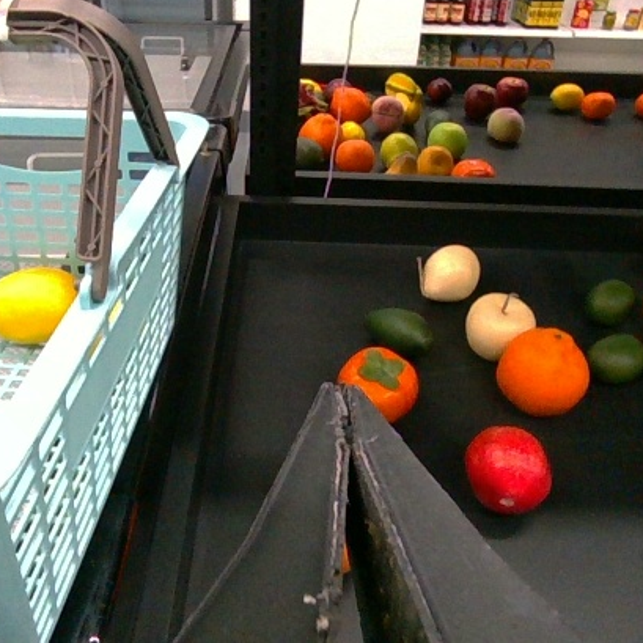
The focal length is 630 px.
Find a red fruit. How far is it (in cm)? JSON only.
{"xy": [508, 469], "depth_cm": 56.3}
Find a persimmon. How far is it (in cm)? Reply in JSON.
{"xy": [379, 381], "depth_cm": 65.6}
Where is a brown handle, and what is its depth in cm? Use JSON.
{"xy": [101, 124], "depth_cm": 26.4}
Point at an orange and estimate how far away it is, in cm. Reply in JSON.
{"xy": [543, 370], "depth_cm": 67.2}
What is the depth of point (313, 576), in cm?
6.2
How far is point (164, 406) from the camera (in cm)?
49.8
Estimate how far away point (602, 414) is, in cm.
70.8
